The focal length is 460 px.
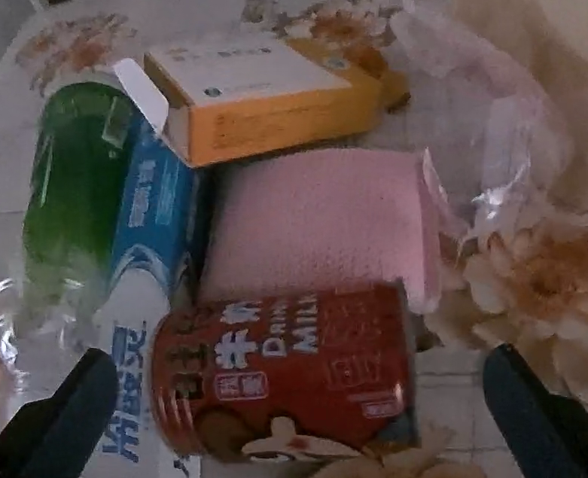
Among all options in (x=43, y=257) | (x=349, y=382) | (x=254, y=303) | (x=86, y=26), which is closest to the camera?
(x=349, y=382)

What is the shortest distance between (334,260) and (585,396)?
132mm

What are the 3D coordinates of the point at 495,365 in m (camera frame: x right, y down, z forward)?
(0.049, 0.031, 0.103)

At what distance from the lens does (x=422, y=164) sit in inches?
9.37

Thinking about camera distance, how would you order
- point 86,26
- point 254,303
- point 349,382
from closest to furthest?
point 349,382 → point 254,303 → point 86,26

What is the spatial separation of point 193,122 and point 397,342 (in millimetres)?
131

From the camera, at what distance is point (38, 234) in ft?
0.694

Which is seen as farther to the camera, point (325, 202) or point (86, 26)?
point (86, 26)

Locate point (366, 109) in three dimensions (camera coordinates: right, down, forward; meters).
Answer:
(0.042, -0.076, 0.264)

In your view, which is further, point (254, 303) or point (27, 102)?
point (27, 102)

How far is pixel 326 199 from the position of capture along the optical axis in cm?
22.1

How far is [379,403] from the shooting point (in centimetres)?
14.4

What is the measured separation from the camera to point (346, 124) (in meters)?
0.263

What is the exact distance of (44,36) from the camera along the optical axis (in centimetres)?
49.9

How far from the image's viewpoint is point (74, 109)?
0.256 meters

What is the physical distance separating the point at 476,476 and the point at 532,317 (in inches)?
3.05

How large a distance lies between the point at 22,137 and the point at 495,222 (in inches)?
15.71

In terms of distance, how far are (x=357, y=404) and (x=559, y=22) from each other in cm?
22.3

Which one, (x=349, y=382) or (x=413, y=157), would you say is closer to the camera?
(x=349, y=382)

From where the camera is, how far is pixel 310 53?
266 mm

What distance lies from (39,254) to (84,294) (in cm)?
3.4

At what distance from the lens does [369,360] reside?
0.144m

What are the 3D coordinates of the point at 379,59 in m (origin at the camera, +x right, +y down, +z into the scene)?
(0.059, -0.123, 0.299)
